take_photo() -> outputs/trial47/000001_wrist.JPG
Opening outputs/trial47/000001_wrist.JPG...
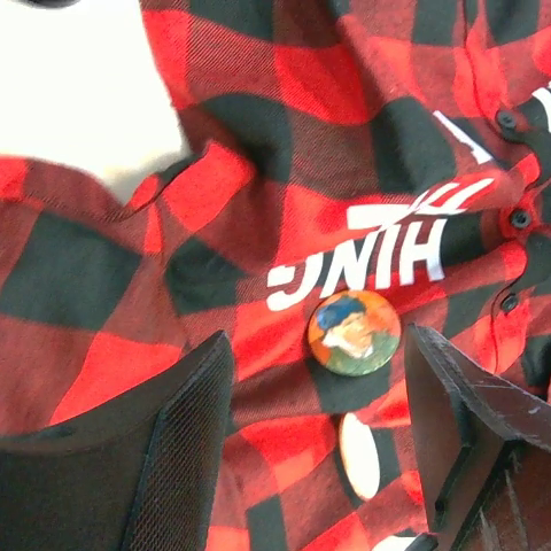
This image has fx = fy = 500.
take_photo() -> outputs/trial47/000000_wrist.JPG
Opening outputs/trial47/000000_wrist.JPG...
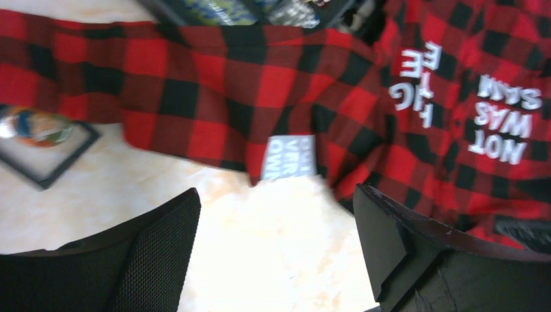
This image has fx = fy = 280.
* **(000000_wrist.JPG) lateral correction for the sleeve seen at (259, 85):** left
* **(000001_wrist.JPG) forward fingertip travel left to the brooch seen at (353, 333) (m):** 0.05
